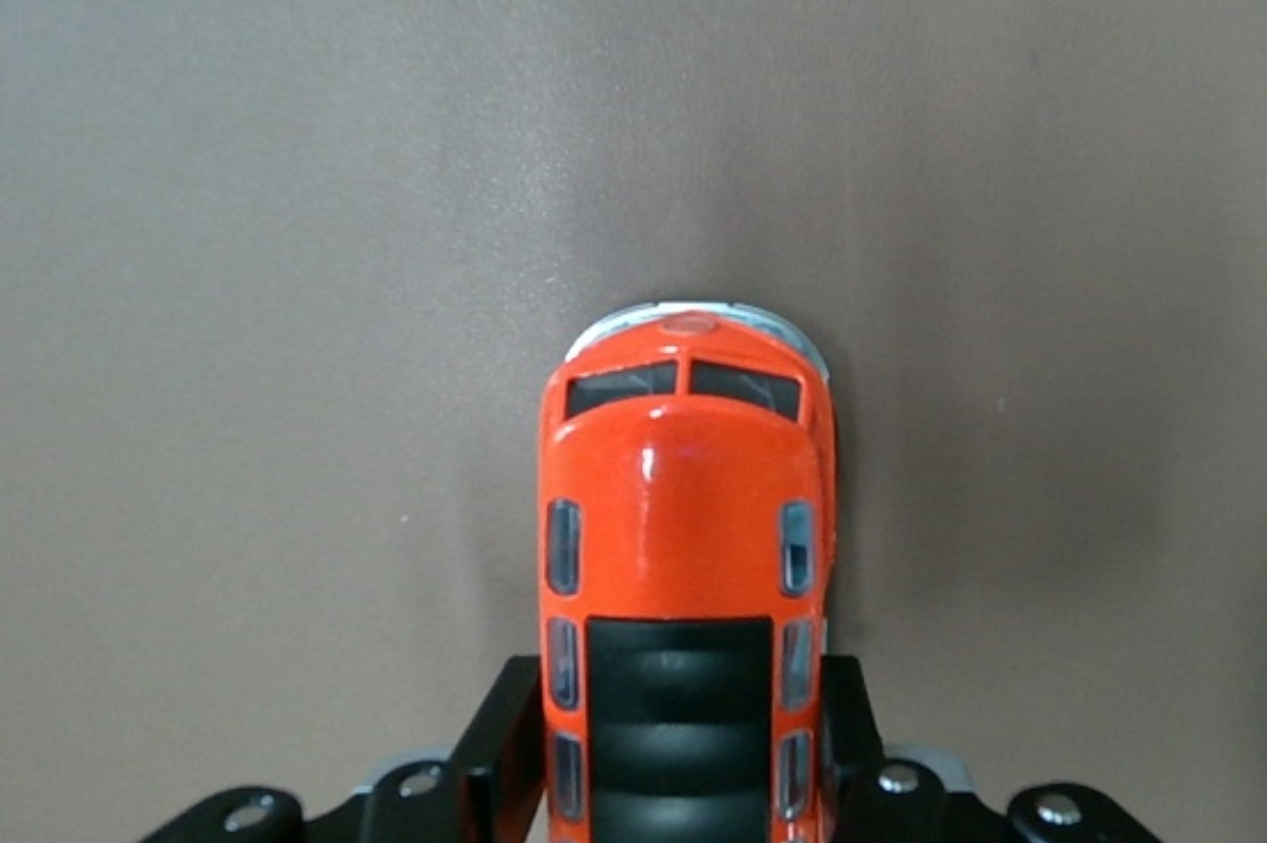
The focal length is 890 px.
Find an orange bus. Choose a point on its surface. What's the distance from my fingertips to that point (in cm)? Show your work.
Where the fingertips would meet: pixel (680, 701), depth ≈ 16.4 cm
Orange bus: pixel (687, 481), depth ≈ 12.2 cm
Ahead = object depth − fingertip depth = 12.2 − 16.4 = -4.2 cm
Right of the fingertips ≈ 0.4 cm
Down from the fingertips ≈ -4.6 cm
Straight-line distance = √(ahead² + right² + down²) = √((-4.2)² + 0.4² + (-4.6)²) = 6.2 cm
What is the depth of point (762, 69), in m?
0.160
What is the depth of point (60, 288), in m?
0.163
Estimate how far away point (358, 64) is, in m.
0.159
